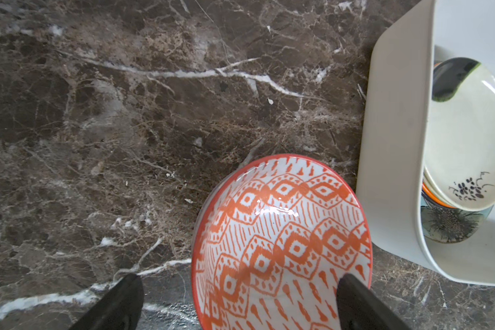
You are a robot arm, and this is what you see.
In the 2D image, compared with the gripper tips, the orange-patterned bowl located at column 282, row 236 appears higher.
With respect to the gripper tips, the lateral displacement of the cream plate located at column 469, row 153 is 263 mm to the right.
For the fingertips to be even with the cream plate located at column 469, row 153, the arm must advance 161 mm.
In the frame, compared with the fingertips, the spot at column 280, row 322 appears lower.
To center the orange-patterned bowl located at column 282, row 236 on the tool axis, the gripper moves 37 mm to the right and 43 mm down.
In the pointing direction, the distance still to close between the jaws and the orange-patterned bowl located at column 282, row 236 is 72 mm.
